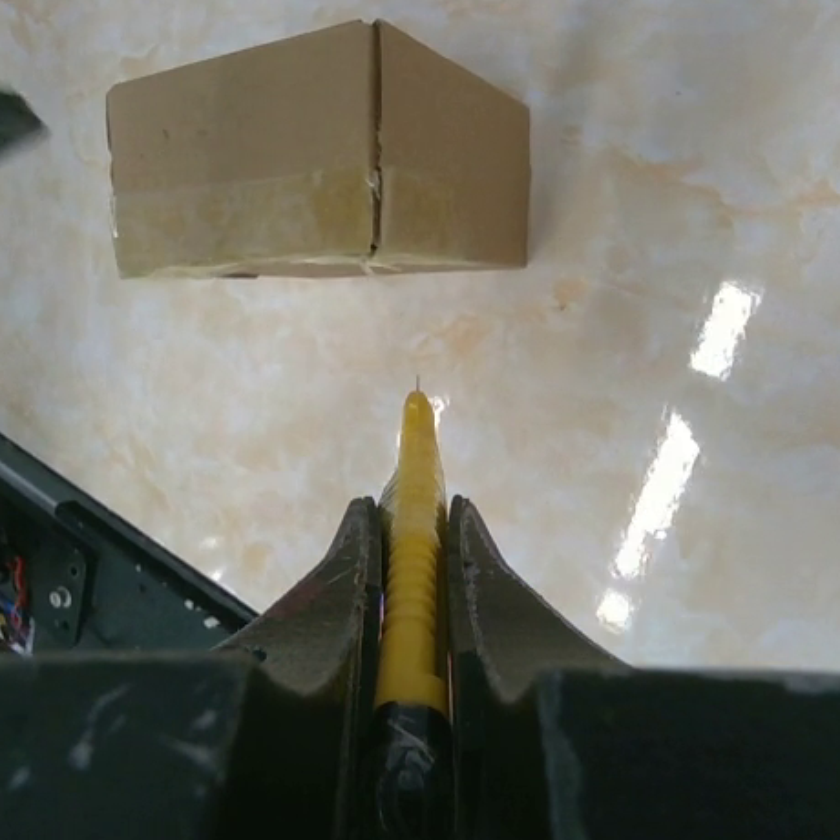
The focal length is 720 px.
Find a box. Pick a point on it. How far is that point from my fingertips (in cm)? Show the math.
Where the fingertips would meet: pixel (423, 516), depth ≈ 14.9 cm
Box: pixel (329, 152), depth ≈ 19.6 cm
Forward = object depth - fingertip depth = 19.6 - 14.9 = 4.7 cm
Right of the fingertips ≈ -2.7 cm
Down from the fingertips ≈ -9.3 cm
Total distance = √(forward² + right² + down²) = √(4.7² + (-2.7)² + (-9.3)²) = 10.8 cm
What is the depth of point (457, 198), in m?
0.23
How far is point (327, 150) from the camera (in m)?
0.20
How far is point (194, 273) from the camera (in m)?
0.24
